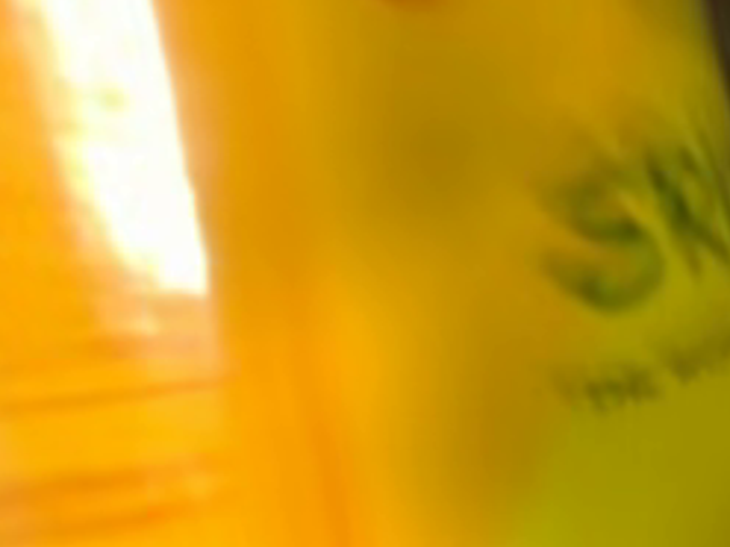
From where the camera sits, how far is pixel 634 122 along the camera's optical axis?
62mm

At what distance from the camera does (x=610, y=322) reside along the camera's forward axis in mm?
59

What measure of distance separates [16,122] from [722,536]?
5.1 cm

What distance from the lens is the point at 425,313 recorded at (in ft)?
0.181

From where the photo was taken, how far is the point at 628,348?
0.194 ft

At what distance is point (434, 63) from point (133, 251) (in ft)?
0.067

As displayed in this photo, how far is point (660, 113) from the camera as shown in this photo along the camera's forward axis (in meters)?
0.064

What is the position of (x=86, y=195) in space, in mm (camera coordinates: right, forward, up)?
(-16, 59, 4)

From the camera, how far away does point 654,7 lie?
2.62 inches

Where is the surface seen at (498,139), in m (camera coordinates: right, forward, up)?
(0.008, 0.058, 0.008)

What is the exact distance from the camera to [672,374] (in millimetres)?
60

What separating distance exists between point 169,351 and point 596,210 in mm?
27

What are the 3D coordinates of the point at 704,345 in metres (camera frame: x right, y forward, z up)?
(0.023, 0.062, -0.005)

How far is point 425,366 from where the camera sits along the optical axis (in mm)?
55

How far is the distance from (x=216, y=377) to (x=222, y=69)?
0.057ft

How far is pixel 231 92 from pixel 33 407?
23mm

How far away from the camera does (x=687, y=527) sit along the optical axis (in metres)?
0.058
